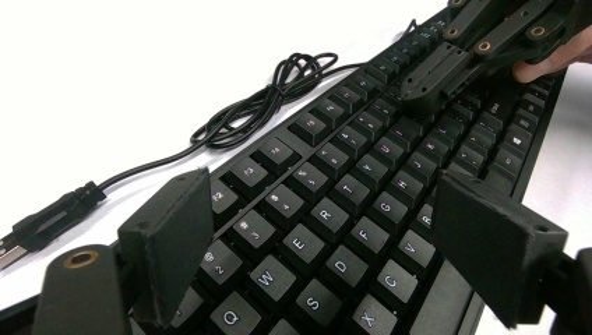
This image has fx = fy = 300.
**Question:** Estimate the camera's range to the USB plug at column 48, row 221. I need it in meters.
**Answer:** Maybe 0.129 m.

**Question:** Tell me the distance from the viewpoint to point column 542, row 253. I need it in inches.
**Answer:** Somewhere near 2.4 in.

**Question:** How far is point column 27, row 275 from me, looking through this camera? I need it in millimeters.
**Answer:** It's roughly 122 mm from the lens.

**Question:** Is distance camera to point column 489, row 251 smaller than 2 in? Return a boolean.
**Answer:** false

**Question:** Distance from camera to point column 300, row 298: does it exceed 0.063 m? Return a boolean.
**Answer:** true

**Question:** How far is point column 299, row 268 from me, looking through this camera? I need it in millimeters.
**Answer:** Roughly 123 mm from the viewpoint.

